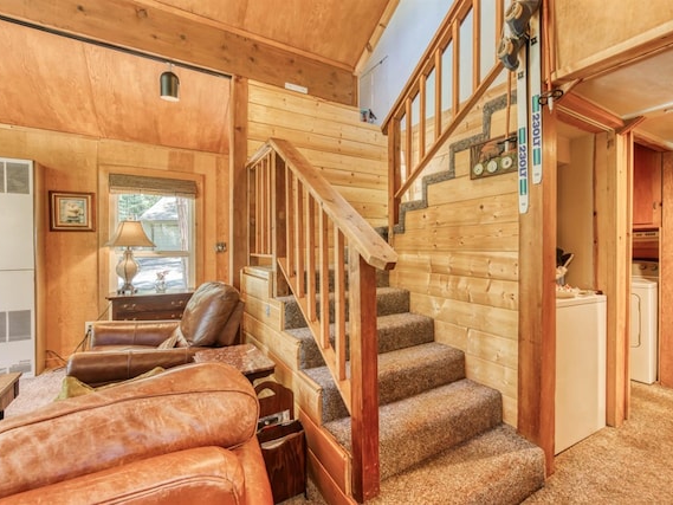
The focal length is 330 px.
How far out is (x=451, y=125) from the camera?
6.94 feet

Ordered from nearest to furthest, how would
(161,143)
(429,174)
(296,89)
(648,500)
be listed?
(648,500)
(429,174)
(296,89)
(161,143)

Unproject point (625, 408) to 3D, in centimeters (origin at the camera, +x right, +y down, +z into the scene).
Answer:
(199, 108, 227)

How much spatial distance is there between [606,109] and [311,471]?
8.84 feet

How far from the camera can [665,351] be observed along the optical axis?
2.80 metres

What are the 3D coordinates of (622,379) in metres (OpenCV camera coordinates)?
(1.94, 0.86, 2.23)

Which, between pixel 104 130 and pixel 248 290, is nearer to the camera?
pixel 248 290

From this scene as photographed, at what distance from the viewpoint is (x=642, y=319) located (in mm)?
2831

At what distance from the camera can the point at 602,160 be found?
228cm

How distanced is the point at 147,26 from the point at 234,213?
1703mm

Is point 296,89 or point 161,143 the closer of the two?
point 296,89

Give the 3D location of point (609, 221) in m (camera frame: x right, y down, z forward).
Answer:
(1.85, -0.21, 2.24)

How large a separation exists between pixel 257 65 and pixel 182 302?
2.47m

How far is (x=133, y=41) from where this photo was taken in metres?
2.77

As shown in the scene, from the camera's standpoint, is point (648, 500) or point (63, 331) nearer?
point (648, 500)

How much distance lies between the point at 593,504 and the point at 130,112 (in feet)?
15.5

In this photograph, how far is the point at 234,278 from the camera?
2819 mm

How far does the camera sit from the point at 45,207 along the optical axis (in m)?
3.47

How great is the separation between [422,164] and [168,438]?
2.16 metres

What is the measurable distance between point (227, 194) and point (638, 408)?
4496 millimetres

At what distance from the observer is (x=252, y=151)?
115 inches

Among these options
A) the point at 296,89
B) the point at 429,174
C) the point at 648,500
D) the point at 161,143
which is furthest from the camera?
the point at 161,143

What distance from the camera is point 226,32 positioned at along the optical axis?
3043mm
